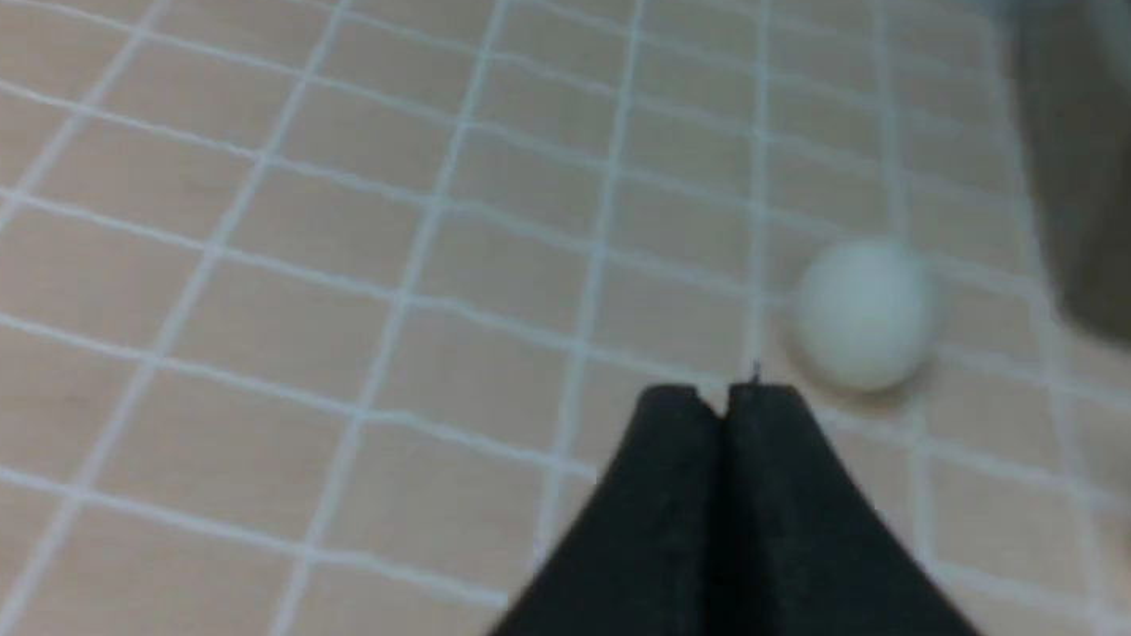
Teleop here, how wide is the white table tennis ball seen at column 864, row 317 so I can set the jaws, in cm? 3.7
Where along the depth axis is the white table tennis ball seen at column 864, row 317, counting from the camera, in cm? 36.8
